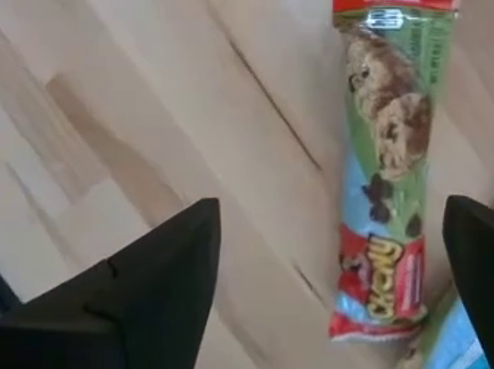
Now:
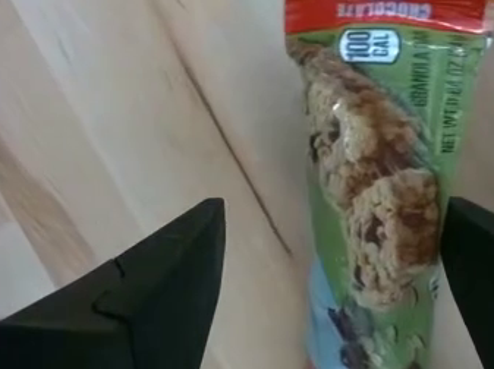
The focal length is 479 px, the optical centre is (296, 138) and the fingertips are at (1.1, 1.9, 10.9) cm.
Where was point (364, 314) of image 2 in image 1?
[385, 184]
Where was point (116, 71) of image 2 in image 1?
[183, 56]
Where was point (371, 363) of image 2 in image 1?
[391, 214]
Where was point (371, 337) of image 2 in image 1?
[390, 198]
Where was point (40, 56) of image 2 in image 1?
[122, 52]
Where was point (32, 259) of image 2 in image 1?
[127, 206]
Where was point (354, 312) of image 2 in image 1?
[379, 184]
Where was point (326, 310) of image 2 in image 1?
[358, 187]
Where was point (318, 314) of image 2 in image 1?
[352, 192]
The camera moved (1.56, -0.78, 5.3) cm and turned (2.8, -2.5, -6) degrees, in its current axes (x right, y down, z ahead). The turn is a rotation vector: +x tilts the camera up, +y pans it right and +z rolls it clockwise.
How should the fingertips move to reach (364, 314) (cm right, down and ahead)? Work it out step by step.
Same point in image 1: (385, 184)
Lens distortion: small
Without the rotation = (385, 184) rotated by (-2.8, 2.5, 6) degrees = (401, 219)
Parallax in y = 219 - 314 = -95 px
Pixels from centre = 219 - 138 = 81 px
Depth = (focal length · move down - pixels from centre · move ahead) / parallax = (479 · (-0.78) - 81 · 5.3) / (-95) = (-373.62 - 429.3) / (-95) = -802.92 / (-95) = 8.5 cm
Right of the camera = (x - centre x) · depth / focal length = (364 - 296) · 8.5 / 479 = 1.2 cm
Down from the camera = (y - centre y) · depth / focal length = (314 - 138) · 8.5 / 479 = 3.1 cm
Offset = (right, down, depth) - fingertips = (1.2, 3.1, 8.5) - (1.1, 1.9, 10.9) = (0.1, 1.2, -2.4) cm
Between the fingers? maybe
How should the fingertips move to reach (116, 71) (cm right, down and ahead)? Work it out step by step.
Same point in image 1: (183, 56)
Lens distortion: small
Without the rotation = (183, 56) rotated by (-2.8, 2.5, 6) degrees = (213, 70)
Parallax in x = 213 - 116 = 97 px
Pixels from centre = 213 - 296 = -83 px
Depth = (focal length · move right - pixels from centre · move ahead) / parallax = (479 · 1.56 - (-83) · 5.3) / 97 = (747.24 - (-439.9)) / 97 = 1187.14 / 97 = 12.2 cm
Right of the camera = (x - centre x) · depth / focal length = (116 - 296) · 12.2 / 479 = -4.6 cm
Down from the camera = (y - centre y) · depth / focal length = (71 - 138) · 12.2 / 479 = -1.7 cm
Offset = (right, down, depth) - fingertips = (-4.6, -1.7, 12.2) - (1.1, 1.9, 10.9) = (-5.7, -3.6, 1.3) cm
Between the fingers? no
